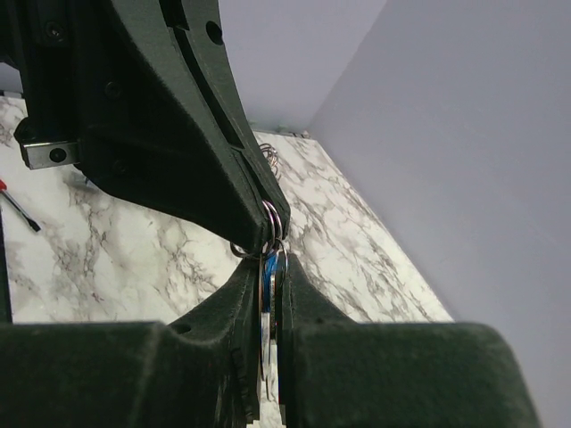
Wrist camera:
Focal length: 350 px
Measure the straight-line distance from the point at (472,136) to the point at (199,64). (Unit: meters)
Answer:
0.699 m
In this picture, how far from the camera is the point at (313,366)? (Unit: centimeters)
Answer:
3.2 cm
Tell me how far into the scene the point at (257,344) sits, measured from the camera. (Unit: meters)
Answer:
0.107 m
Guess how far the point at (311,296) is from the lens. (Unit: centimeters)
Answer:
9.5 cm
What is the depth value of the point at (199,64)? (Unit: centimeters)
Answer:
12.2 cm
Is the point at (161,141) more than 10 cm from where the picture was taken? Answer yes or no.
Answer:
yes
